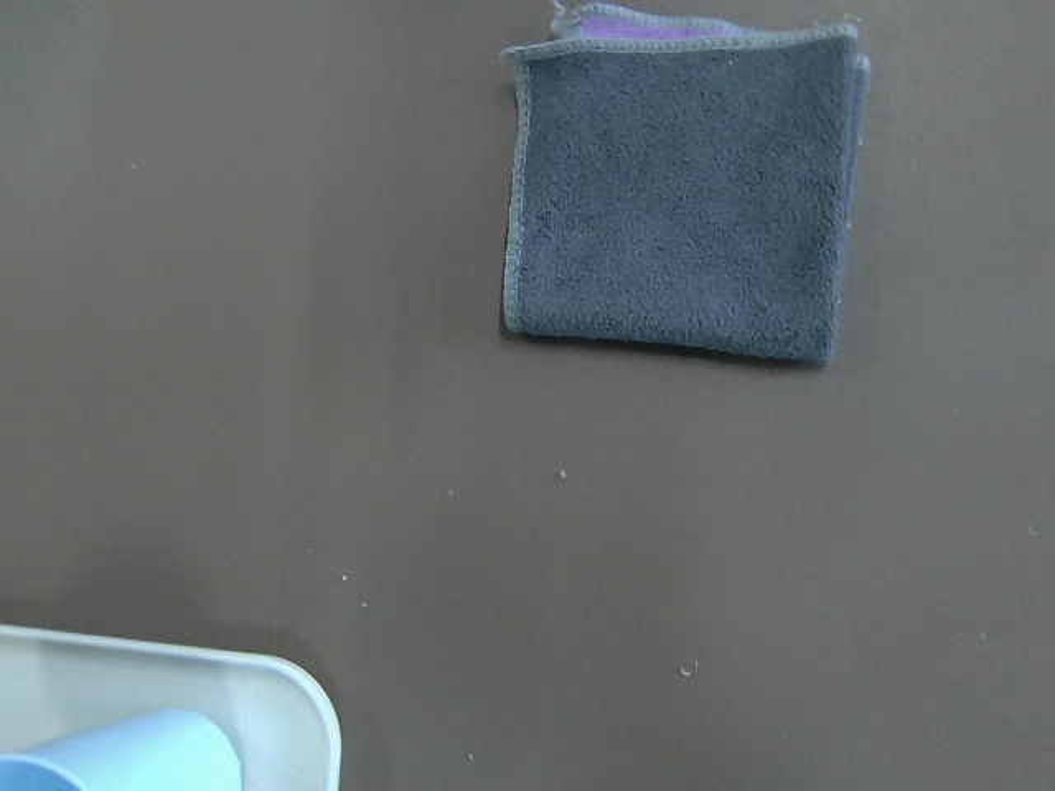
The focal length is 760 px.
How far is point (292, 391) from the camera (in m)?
0.314
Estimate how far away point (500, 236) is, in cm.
30.7
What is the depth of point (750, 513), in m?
0.281
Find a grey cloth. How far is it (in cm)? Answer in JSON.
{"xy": [679, 206], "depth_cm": 28.7}
